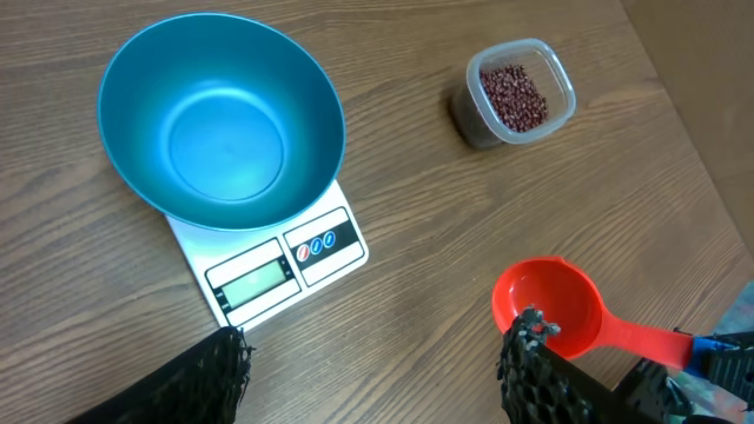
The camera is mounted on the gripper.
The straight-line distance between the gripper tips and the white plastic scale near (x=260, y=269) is 264 mm.
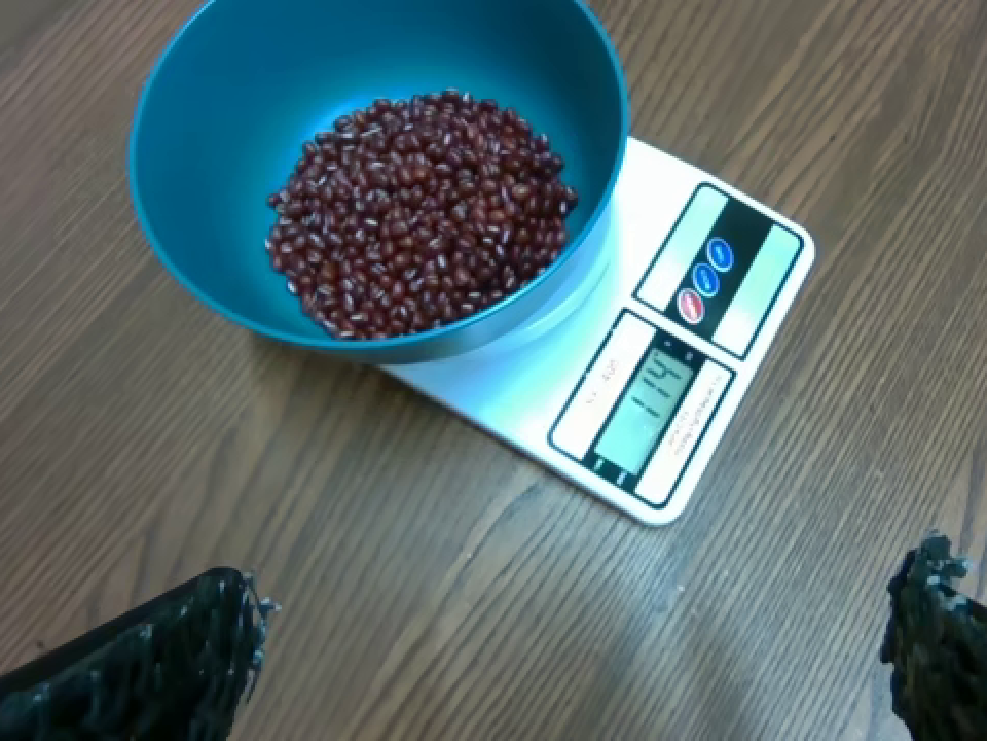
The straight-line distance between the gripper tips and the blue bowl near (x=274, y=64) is 262 mm.
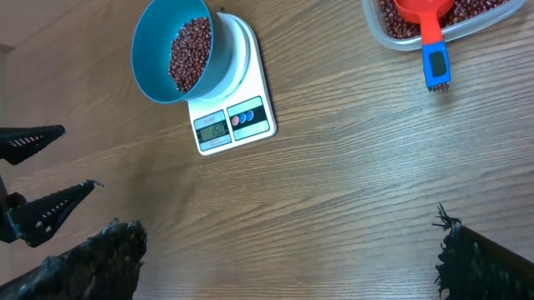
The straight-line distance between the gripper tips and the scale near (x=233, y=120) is 411 mm.
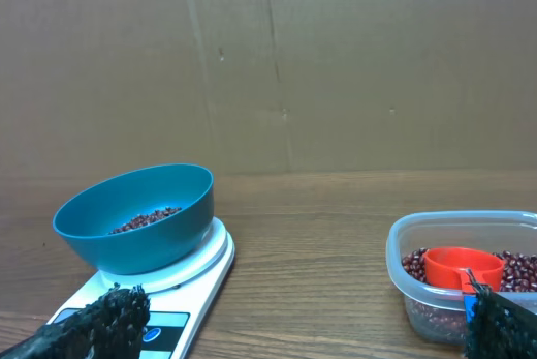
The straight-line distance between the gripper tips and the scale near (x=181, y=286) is 296 mm.
